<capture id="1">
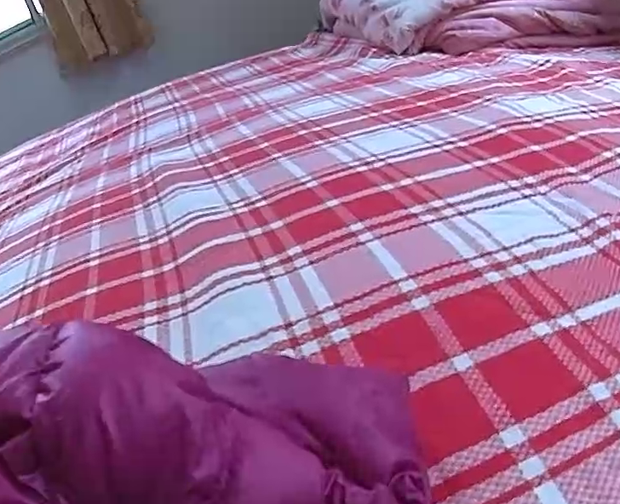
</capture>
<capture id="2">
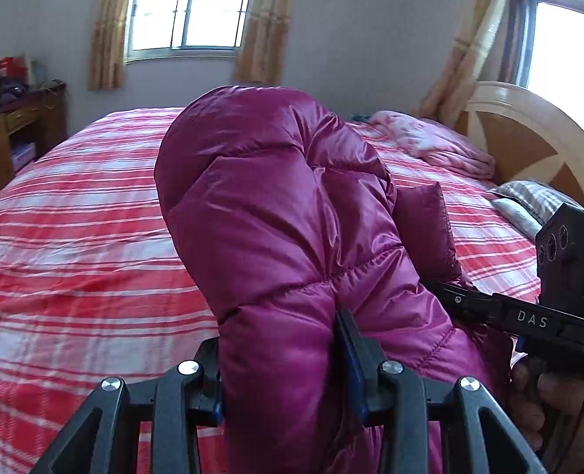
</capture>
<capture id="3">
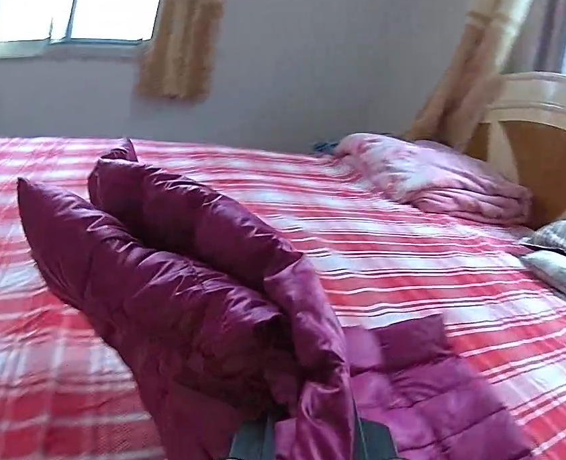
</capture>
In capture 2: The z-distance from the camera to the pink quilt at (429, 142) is 982 mm.
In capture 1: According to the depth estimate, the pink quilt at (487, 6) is 683 mm from the camera.
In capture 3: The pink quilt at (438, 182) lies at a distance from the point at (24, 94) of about 1967 mm.
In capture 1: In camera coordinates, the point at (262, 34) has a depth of 1867 mm.
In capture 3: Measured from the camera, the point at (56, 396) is 279 mm away.
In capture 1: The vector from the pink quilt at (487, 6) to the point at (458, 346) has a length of 673 mm.
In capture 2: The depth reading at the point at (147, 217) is 378 mm.
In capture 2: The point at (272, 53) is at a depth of 1653 mm.
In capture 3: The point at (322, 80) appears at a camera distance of 2202 mm.
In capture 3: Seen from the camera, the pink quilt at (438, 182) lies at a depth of 1081 mm.
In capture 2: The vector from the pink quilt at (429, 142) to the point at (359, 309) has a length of 1110 mm.
